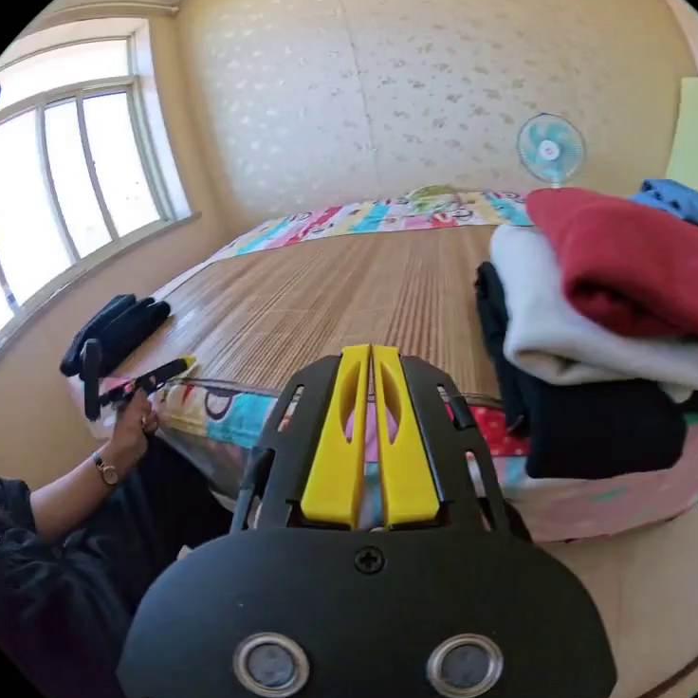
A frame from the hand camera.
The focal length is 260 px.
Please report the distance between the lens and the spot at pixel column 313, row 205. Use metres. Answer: 1.66
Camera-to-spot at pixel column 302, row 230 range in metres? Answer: 1.27
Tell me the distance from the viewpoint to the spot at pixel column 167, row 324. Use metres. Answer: 0.74
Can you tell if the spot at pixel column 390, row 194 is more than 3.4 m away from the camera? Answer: no
